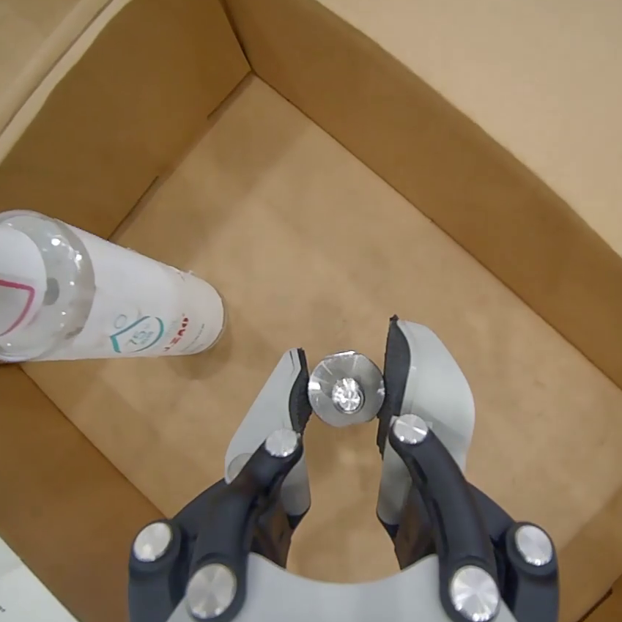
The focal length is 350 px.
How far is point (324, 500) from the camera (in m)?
0.173
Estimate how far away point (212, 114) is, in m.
0.175
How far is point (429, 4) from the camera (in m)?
0.111
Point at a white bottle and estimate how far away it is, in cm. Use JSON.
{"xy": [27, 285], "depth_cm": 7.8}
